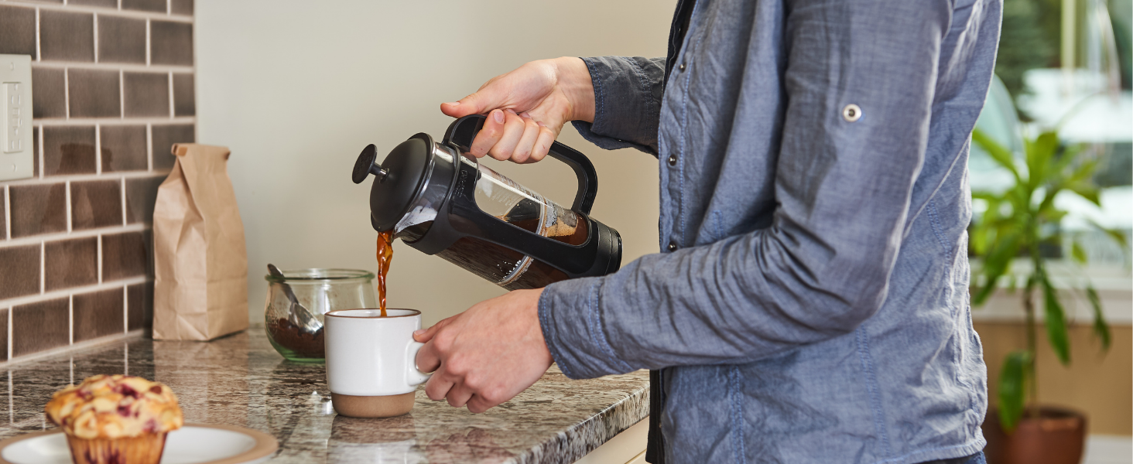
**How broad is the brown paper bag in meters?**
I'd estimate 0.104 m.

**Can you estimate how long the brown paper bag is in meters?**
About 0.218 m.

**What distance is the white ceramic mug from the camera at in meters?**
Depth: 1.009 m.

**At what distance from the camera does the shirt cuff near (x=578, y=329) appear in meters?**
0.913 m, roughly.

